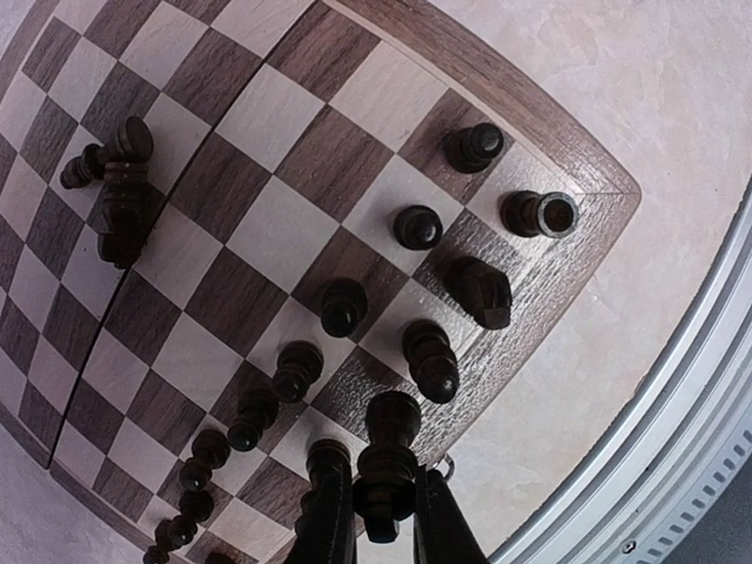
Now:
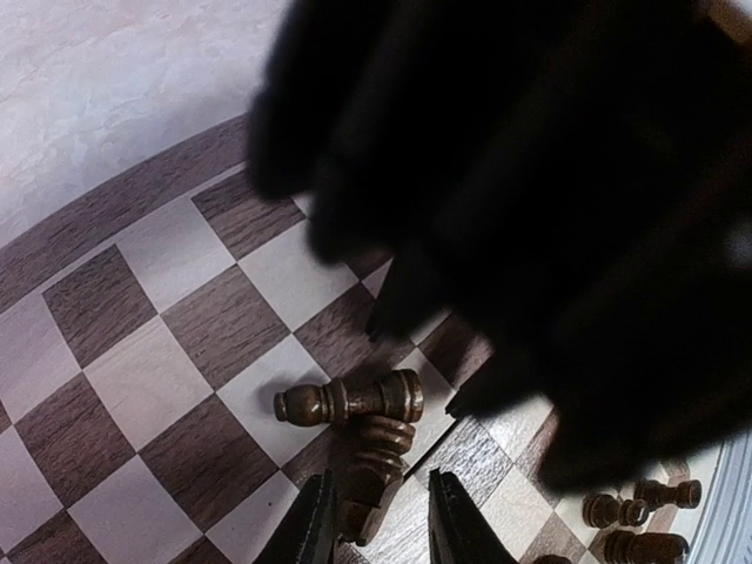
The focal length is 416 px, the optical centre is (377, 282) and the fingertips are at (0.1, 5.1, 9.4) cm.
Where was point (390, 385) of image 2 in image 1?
[111, 137]
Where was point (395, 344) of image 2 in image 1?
[144, 97]
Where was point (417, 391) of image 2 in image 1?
[123, 134]
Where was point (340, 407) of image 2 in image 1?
[94, 165]
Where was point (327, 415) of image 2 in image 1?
[84, 174]
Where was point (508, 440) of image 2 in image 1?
[260, 150]
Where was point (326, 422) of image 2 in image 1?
[93, 179]
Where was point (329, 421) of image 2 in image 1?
[92, 178]
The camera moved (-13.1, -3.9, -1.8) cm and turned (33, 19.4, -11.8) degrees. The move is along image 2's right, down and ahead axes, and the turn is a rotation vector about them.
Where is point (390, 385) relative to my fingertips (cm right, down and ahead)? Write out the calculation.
Same point in image 1: (111, 137)
Lens distortion: too large to triangulate
Estimated depth ~ 11.9 cm
Right of the camera = (x - centre x) * depth / focal length = (390 - 377) * 11.9 / 416 = 0.4 cm
Down from the camera = (y - centre y) * depth / focal length = (385 - 282) * 11.9 / 416 = 2.9 cm
Offset = (right, down, depth) - fingertips = (0.4, 2.9, 11.9) - (0.1, 5.1, 9.4) = (0.3, -2.2, 2.5) cm
If I closed now, would that point be between the fingertips? no
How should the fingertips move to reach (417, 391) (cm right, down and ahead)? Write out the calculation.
Same point in image 1: (123, 134)
Lens distortion: too large to triangulate
Estimated depth ~ 11.8 cm
Right of the camera = (x - centre x) * depth / focal length = (417 - 377) * 11.8 / 416 = 1.1 cm
Down from the camera = (y - centre y) * depth / focal length = (391 - 282) * 11.8 / 416 = 3.1 cm
Offset = (right, down, depth) - fingertips = (1.1, 3.1, 11.8) - (0.1, 5.1, 9.4) = (1.0, -2.0, 2.4) cm
If I closed now, would that point be between the fingertips? no
